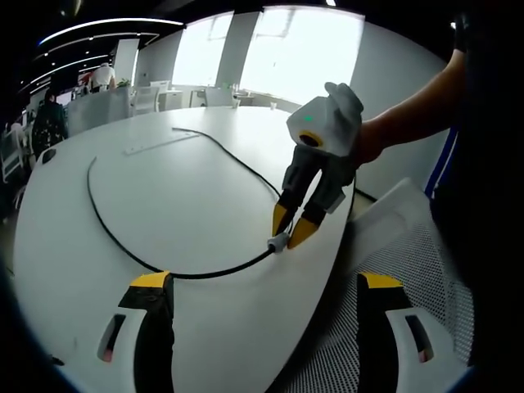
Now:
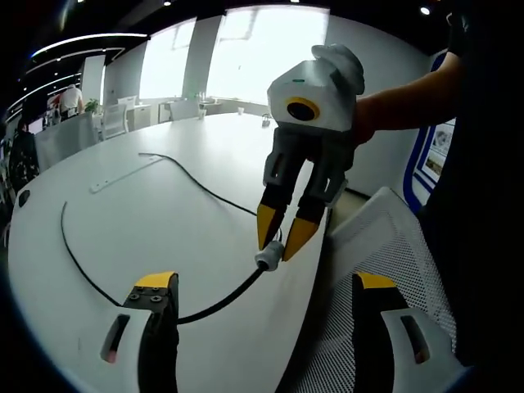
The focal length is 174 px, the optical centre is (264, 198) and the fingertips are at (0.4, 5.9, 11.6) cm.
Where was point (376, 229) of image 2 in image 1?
[397, 218]
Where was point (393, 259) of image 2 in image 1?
[413, 246]
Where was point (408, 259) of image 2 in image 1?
[426, 245]
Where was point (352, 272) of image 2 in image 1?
[371, 258]
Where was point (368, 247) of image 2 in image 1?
[389, 234]
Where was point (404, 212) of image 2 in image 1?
[425, 203]
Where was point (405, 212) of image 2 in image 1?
[426, 203]
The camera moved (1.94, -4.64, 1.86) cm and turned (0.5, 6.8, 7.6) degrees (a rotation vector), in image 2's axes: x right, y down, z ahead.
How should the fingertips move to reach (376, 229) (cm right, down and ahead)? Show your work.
In image 1: (397, 218)
Lens distortion: too large to triangulate
Depth ≈ 26.0 cm
Right of the camera ≈ 19.9 cm
Down from the camera ≈ 5.6 cm
From the fingertips = (right, down, depth) - fingertips = (19.9, 5.6, 26.0) - (0.4, 5.9, 11.6) = (19.5, -0.3, 14.4) cm
If I closed now, would that point be between the fingertips? no
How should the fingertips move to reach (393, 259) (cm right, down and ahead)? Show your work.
In image 1: (413, 246)
Lens distortion: too large to triangulate
Depth ≈ 19.1 cm
Right of the camera ≈ 18.9 cm
Down from the camera ≈ 9.0 cm
From the fingertips = (right, down, depth) - fingertips = (18.9, 9.0, 19.1) - (0.4, 5.9, 11.6) = (18.5, 3.1, 7.5) cm
If I closed now, would that point be between the fingertips? no
